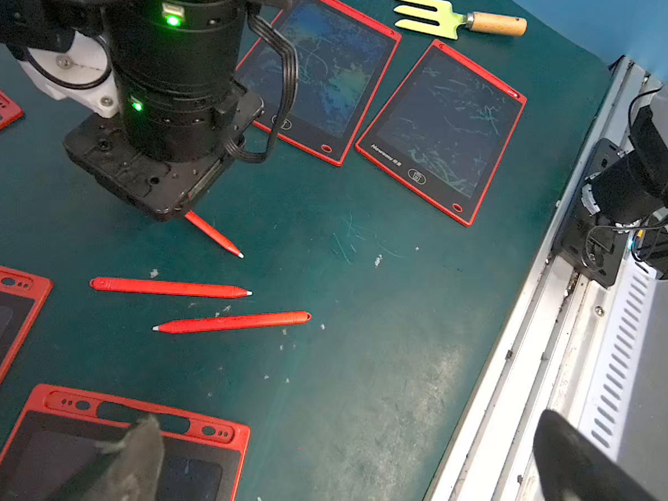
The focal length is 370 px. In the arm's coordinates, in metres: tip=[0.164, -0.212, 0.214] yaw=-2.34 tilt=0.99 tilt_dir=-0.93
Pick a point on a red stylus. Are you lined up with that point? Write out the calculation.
Red stylus: pixel (274, 318)
Spot straight below the gripper: (280, 427)
Offset right in the picture ~ -0.011 m
Offset up in the picture ~ 0.070 m
Picture right, in the arm's axes = (cos(yaw), sin(yaw)) = (cos(-2.34), sin(-2.34)) = (-0.696, -0.718)
Picture up, in the arm's axes = (-sin(yaw), cos(yaw)) = (0.718, -0.696)
Move = offset right * picture right + offset up * picture up = -0.011 * (-0.696, -0.718) + 0.070 * (0.718, -0.696) = (0.058, -0.041) m
Target = tip + move = (0.164, -0.212) + (0.058, -0.041) = (0.222, -0.253) m
Length of the move = sqrt(0.058**2 + (-0.041)**2) = 0.071 m
Lined up (within 0.02 m)? 0.071 >= 0.02, so no
